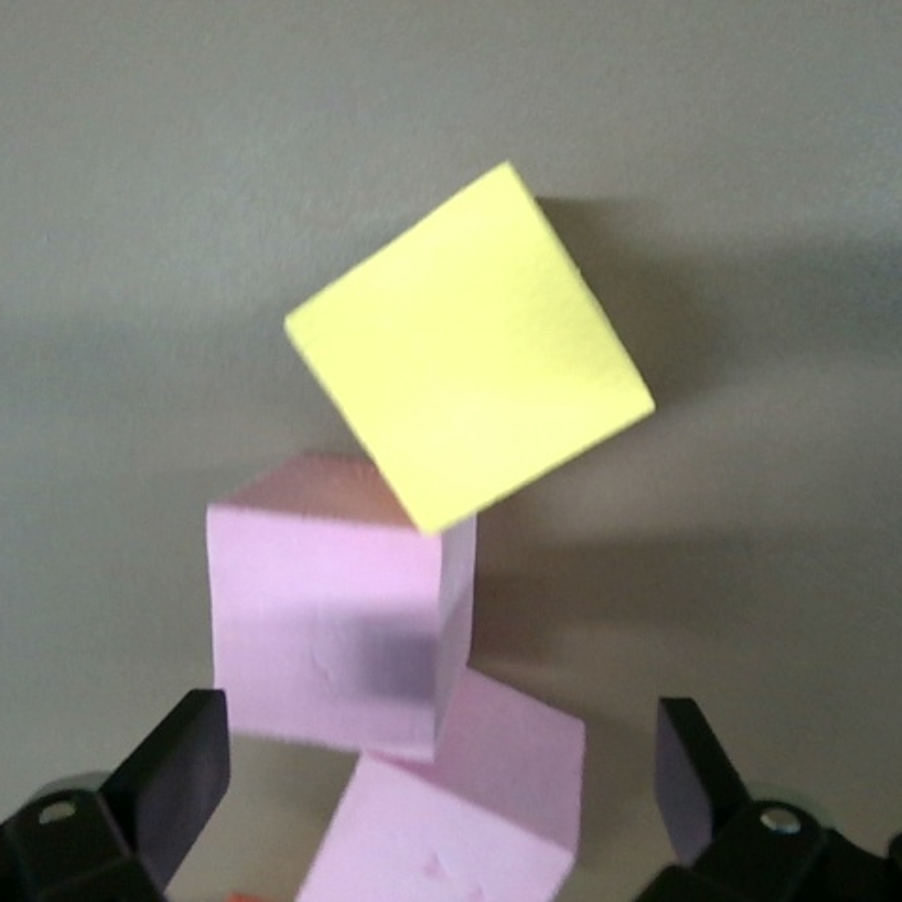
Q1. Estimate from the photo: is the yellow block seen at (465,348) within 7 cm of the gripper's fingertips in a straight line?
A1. No.

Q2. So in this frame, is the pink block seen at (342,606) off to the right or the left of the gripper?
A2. Left.

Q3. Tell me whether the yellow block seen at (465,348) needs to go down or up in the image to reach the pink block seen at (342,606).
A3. Down.

